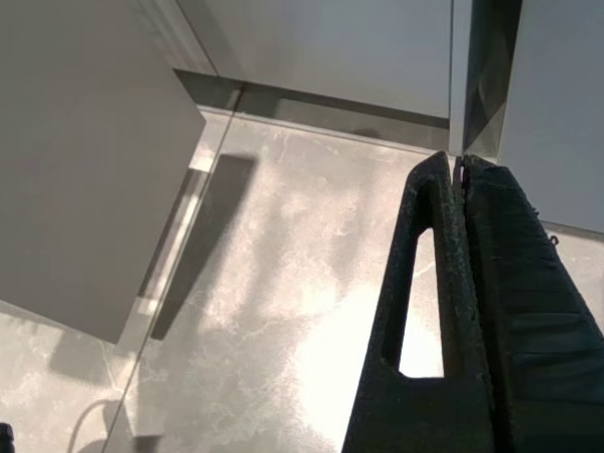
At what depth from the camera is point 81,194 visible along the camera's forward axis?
638mm

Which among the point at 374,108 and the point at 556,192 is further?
the point at 374,108

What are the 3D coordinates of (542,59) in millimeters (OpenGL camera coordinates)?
(189, 132, -484)

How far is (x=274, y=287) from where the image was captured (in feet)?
2.741

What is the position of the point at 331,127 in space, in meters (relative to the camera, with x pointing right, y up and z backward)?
(0.040, 0.136, -0.890)

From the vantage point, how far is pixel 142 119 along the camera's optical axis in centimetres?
70.7

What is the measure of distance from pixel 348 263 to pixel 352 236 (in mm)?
36

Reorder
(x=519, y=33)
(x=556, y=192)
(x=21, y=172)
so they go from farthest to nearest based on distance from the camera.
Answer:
(x=556, y=192), (x=21, y=172), (x=519, y=33)

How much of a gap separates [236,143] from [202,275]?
0.622ft

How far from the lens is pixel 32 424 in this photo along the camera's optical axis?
841 mm

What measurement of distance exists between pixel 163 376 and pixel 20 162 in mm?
365

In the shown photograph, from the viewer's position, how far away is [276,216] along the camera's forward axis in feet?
2.838

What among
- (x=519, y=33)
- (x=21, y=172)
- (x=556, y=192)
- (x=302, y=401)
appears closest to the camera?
(x=519, y=33)

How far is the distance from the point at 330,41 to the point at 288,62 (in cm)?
8.1

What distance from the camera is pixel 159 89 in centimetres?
72.3

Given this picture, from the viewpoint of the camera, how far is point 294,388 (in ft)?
2.605

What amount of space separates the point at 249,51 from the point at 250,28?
0.155 ft

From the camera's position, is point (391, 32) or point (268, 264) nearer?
point (391, 32)

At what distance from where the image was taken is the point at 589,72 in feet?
1.569

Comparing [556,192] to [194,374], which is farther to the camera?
[194,374]

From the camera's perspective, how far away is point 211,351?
0.827m

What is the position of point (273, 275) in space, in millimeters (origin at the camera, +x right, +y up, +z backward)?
(-34, -61, -841)

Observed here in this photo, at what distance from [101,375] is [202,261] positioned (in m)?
0.182
